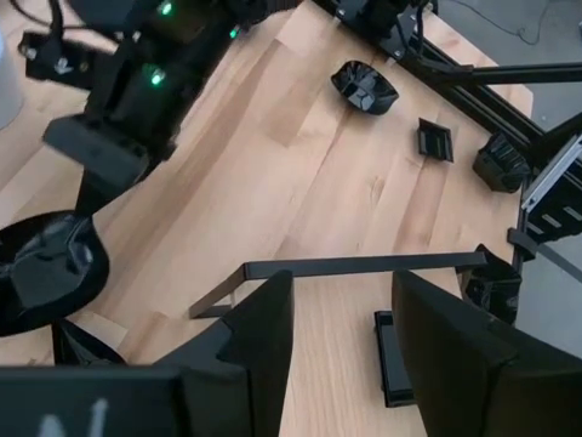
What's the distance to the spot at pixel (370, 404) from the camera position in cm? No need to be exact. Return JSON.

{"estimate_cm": 26}

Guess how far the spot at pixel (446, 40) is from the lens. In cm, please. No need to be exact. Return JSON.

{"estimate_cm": 71}

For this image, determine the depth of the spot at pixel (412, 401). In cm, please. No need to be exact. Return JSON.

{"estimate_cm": 26}

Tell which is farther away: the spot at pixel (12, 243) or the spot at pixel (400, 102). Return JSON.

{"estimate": "spot at pixel (400, 102)"}

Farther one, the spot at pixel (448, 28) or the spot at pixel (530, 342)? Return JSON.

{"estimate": "spot at pixel (448, 28)"}

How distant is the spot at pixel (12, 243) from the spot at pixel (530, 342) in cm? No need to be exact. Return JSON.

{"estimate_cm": 36}

